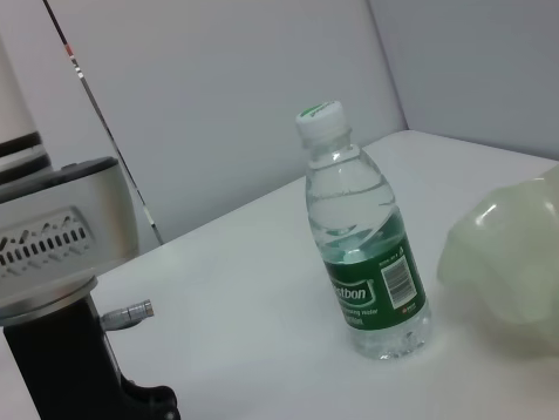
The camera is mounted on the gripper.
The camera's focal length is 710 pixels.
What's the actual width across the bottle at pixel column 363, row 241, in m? approximately 0.059 m
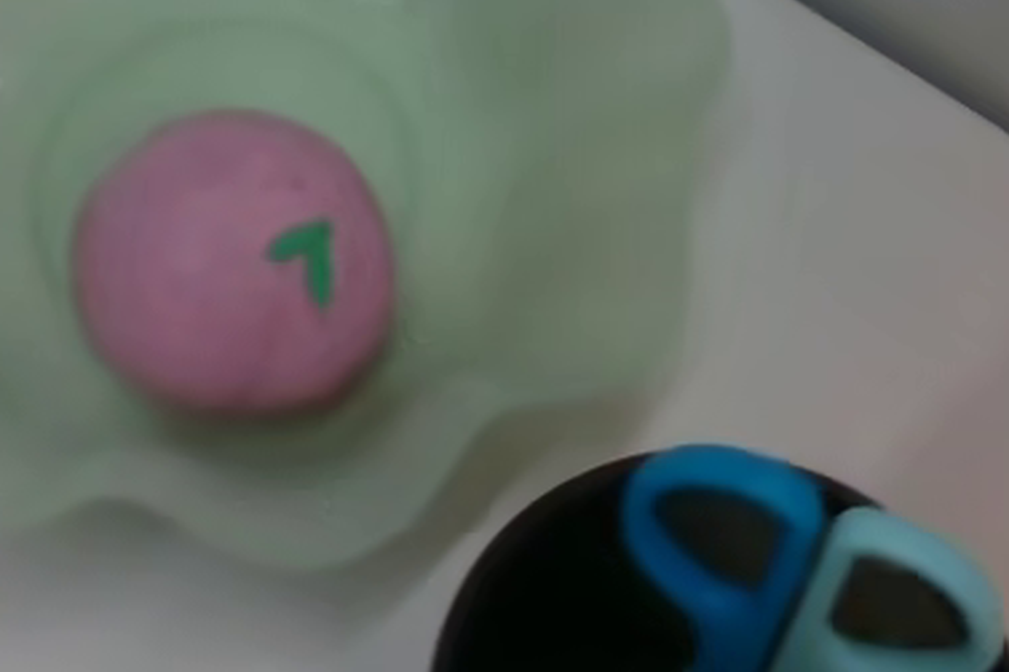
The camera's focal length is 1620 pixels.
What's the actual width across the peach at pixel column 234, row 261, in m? approximately 0.064 m
